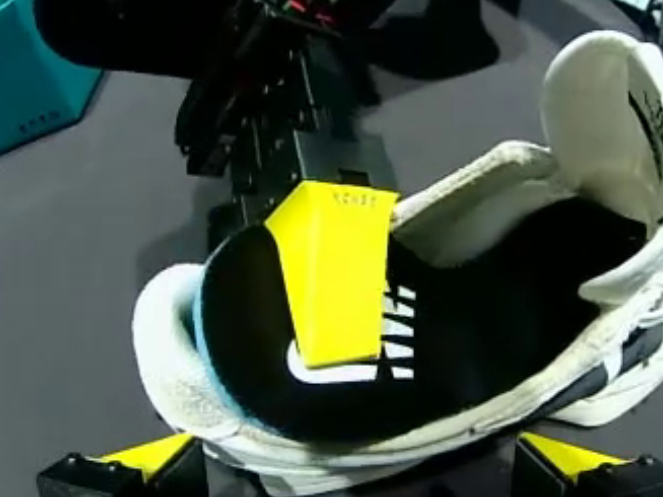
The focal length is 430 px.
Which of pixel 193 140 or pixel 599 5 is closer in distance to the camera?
pixel 193 140

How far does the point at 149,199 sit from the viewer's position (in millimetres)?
270

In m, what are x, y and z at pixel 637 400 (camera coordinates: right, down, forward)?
(0.141, 0.069, 0.153)

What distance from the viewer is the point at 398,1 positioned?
39.1 cm

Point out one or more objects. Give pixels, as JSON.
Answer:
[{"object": "sneaker", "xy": [617, 128]}, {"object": "black insole", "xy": [455, 311]}]

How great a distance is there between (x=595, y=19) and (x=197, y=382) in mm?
522

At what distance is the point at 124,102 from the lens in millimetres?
340

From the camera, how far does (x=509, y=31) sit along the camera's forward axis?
35.0 centimetres

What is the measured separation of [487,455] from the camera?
0.168 meters

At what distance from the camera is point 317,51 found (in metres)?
0.108

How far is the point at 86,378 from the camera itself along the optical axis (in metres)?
0.207

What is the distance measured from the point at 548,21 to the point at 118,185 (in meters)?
0.429

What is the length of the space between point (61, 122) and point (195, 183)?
18.8cm

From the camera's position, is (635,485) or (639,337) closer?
(635,485)

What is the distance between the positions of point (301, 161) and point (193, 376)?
2.27 inches

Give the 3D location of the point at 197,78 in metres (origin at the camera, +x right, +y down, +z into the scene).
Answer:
(-0.049, -0.061, 0.141)

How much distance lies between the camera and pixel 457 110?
28.8 centimetres

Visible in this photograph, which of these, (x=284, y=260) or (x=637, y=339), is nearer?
(x=284, y=260)
